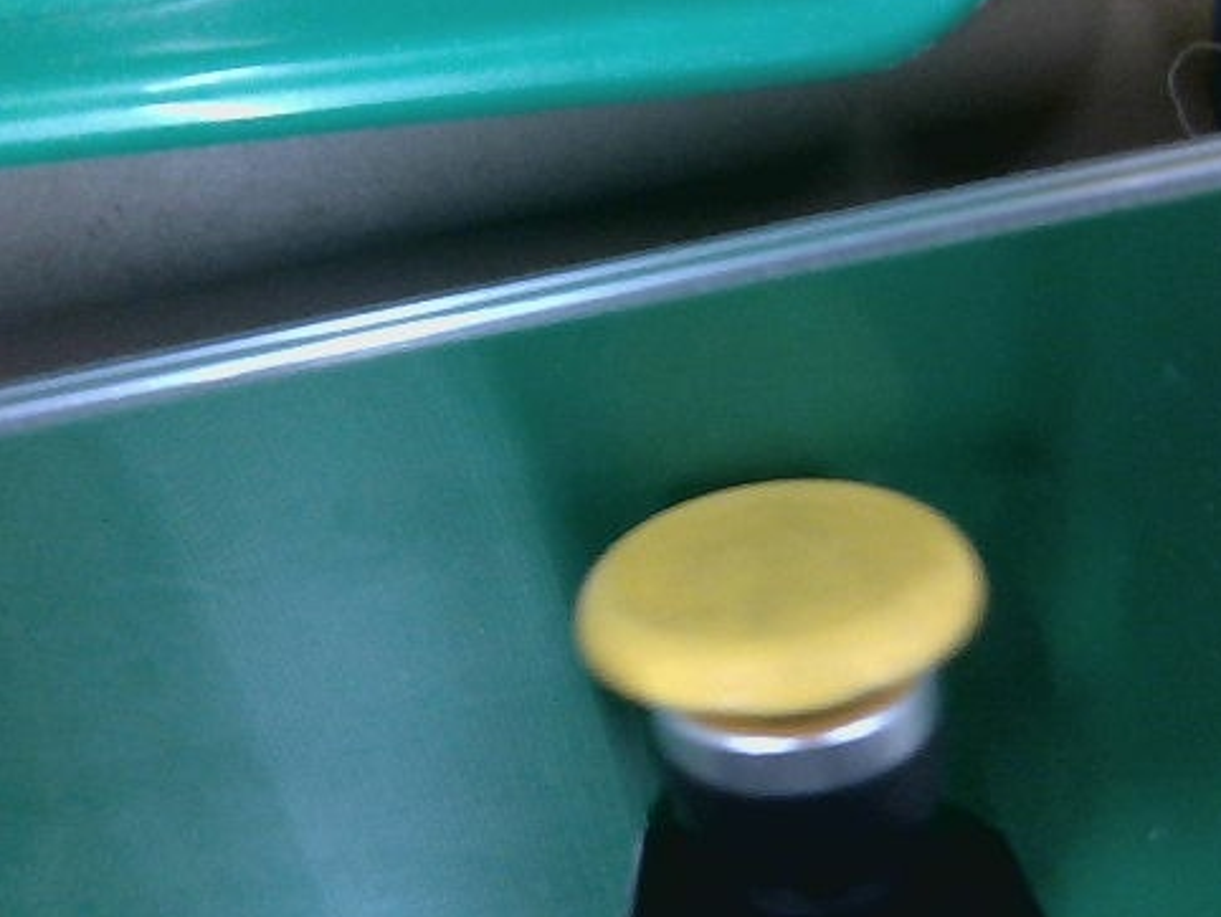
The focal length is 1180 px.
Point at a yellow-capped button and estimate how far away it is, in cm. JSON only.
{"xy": [786, 599], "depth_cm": 11.6}
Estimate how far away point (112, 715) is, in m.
0.142
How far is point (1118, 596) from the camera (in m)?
0.131
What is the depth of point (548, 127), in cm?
18.3
